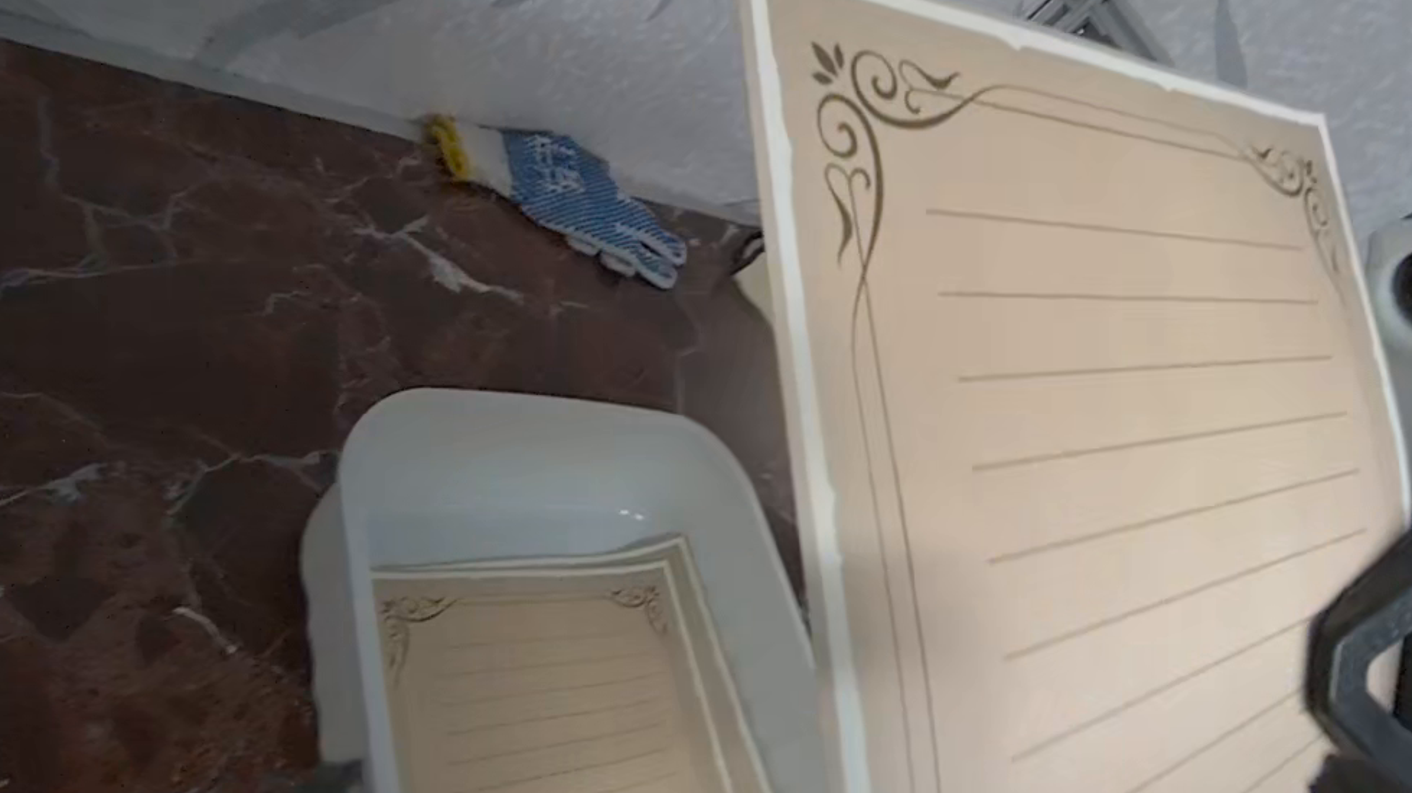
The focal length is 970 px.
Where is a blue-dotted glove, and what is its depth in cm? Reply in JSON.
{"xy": [584, 182], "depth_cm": 72.4}
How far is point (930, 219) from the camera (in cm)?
14.1
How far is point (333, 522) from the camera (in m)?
0.39
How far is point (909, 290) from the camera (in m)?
0.13
